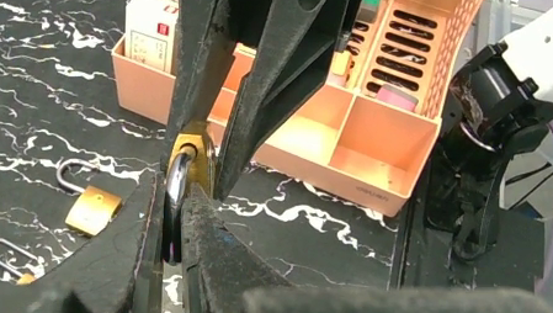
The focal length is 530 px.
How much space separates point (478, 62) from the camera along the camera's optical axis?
20.87 inches

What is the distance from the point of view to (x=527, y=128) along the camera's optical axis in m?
0.516

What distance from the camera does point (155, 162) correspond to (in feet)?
1.854

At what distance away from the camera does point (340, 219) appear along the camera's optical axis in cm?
56.7

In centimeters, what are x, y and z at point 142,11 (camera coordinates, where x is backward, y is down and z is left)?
(-50.9, -14.4, 13.3)

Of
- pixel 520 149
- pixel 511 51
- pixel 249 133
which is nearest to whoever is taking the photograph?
pixel 249 133

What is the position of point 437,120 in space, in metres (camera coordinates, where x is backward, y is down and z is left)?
(-0.541, -0.036, -0.150)

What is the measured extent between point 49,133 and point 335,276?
13.26 inches

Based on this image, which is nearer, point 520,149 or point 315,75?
point 315,75

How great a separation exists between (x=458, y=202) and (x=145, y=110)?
34.3cm

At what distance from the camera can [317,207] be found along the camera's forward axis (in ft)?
1.867

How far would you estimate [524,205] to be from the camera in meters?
0.611

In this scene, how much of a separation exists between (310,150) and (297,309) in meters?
0.547

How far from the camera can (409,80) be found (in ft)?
2.228

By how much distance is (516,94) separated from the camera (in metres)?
0.500

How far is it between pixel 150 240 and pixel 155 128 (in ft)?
1.667

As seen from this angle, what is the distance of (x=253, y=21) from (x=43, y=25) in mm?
525

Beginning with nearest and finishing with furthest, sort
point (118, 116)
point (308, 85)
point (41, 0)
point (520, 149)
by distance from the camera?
point (308, 85) < point (520, 149) < point (118, 116) < point (41, 0)

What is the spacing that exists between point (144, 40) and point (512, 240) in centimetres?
42.2

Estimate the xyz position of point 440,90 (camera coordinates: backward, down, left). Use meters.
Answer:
(-0.580, -0.069, -0.164)

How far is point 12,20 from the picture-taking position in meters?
0.643

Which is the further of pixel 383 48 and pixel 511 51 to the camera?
pixel 383 48

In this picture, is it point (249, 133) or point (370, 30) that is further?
point (370, 30)
